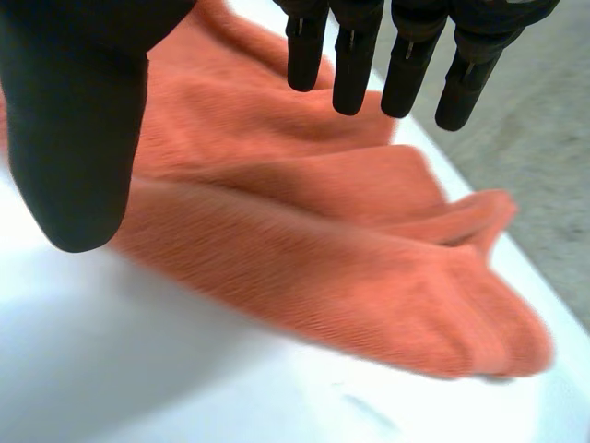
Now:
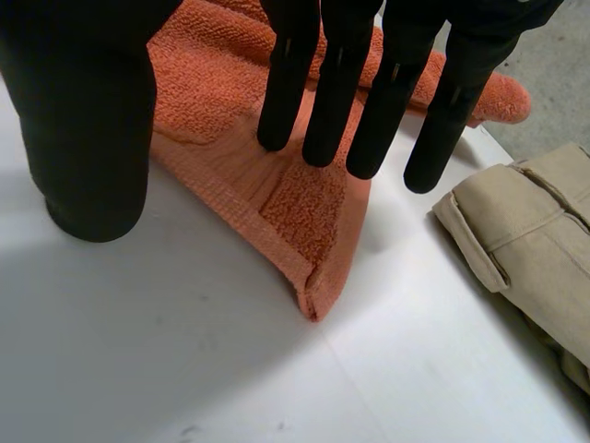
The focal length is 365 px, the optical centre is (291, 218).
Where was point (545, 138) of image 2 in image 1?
out of view
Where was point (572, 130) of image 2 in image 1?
out of view
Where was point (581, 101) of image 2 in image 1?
out of view
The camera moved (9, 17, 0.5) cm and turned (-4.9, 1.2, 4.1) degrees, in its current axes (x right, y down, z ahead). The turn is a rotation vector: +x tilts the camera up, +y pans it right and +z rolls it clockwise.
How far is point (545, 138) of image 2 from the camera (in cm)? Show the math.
Match in image 1: out of view, so can't triangulate
Depth ≈ 51.5 cm
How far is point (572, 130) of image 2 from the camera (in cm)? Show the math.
Match in image 1: out of view, so can't triangulate
Depth ≈ 49.3 cm
